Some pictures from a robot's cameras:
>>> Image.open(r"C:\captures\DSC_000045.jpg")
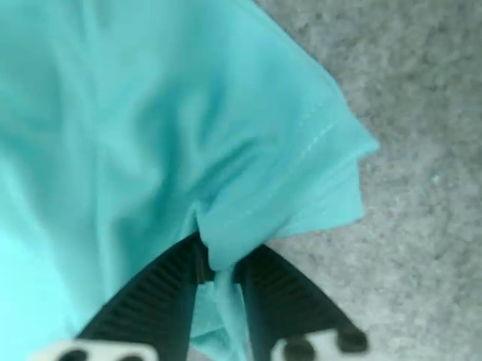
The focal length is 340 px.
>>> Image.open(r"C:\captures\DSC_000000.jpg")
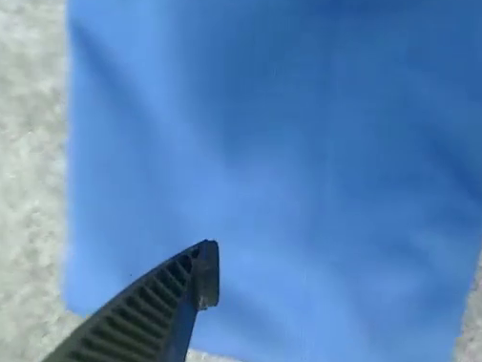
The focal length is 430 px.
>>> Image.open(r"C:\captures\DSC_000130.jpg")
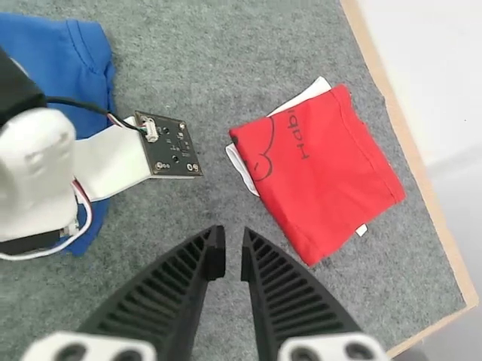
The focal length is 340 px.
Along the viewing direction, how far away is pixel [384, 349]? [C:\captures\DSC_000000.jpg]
~16.8 cm
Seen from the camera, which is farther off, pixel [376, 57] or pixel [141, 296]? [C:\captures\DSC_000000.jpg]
pixel [376, 57]
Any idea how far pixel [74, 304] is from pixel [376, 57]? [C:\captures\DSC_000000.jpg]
~17.0 cm
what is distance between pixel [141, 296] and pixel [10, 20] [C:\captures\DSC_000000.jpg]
~14.1 cm
